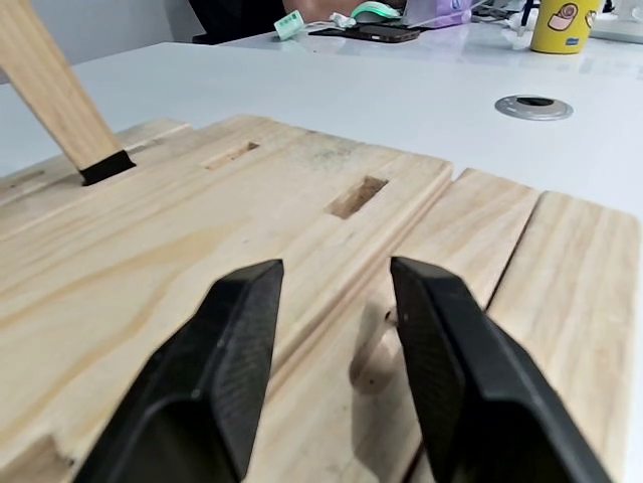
The scene depth at point [543, 46] is 42.6 cm.
The scene depth at the board at [201, 231] is 13.0 cm.
The scene depth at point [556, 293] is 10.2 cm.
The scene depth at point [624, 270] is 10.8 cm.
The scene depth at point [317, 237] is 12.2 cm.
The scene depth at point [626, 295] is 10.1 cm.
